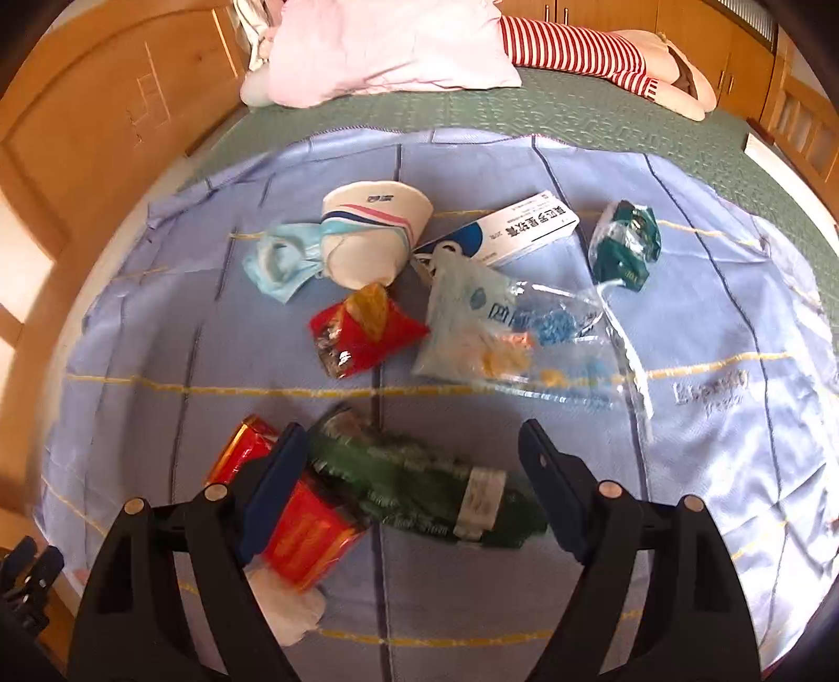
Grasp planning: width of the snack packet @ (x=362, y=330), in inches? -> 1.7
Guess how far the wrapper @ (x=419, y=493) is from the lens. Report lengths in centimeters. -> 13.7
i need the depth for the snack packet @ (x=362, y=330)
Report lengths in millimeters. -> 186
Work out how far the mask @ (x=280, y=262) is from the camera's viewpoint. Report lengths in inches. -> 8.7
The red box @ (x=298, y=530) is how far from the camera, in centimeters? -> 13.5
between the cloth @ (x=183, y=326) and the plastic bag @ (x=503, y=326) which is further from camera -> cloth
